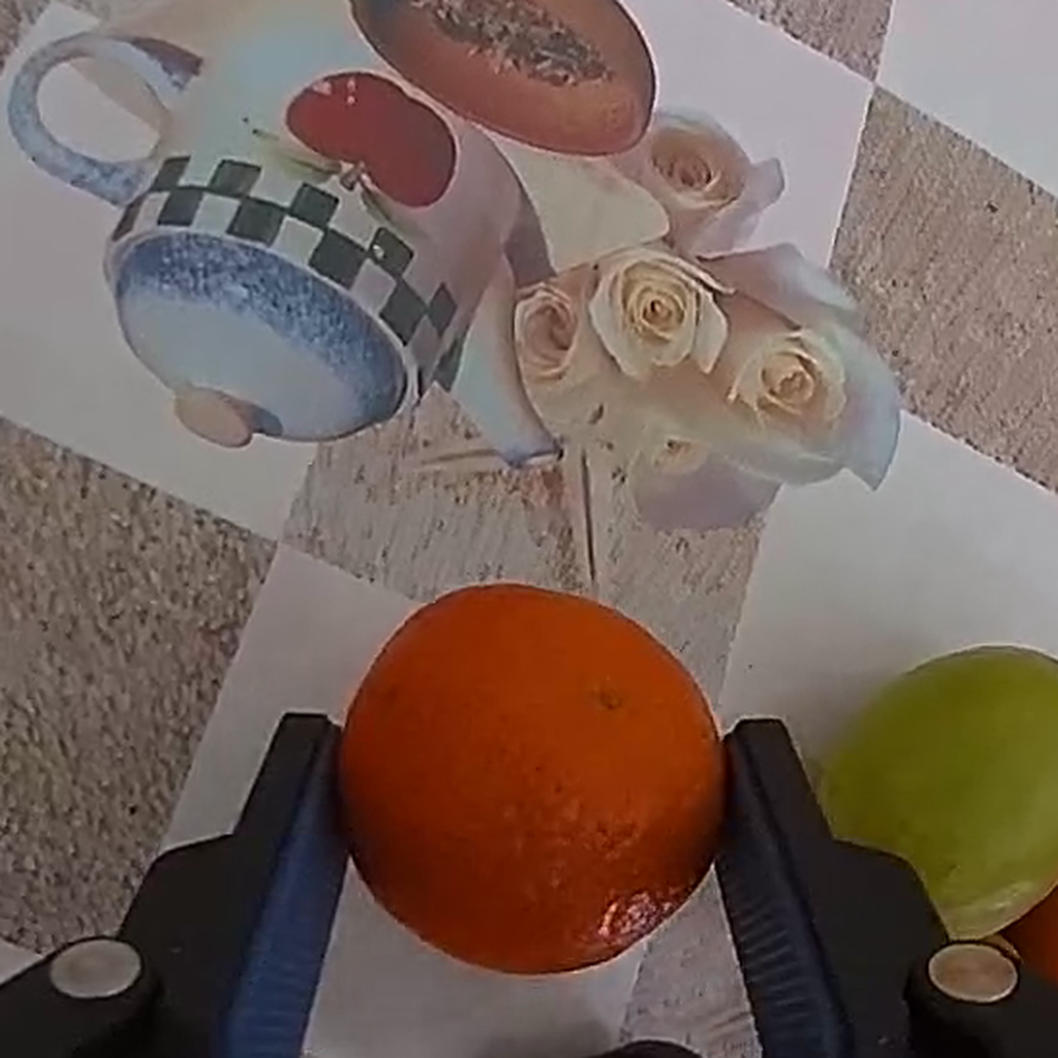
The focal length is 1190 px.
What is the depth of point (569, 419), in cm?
17.2
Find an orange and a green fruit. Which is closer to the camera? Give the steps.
Orange: pixel (534, 760), depth ≈ 10.1 cm
Green fruit: pixel (974, 767), depth ≈ 14.1 cm
Depths: 10.1 < 14.1
Closer: orange
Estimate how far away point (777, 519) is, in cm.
17.9
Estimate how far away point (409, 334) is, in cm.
16.7
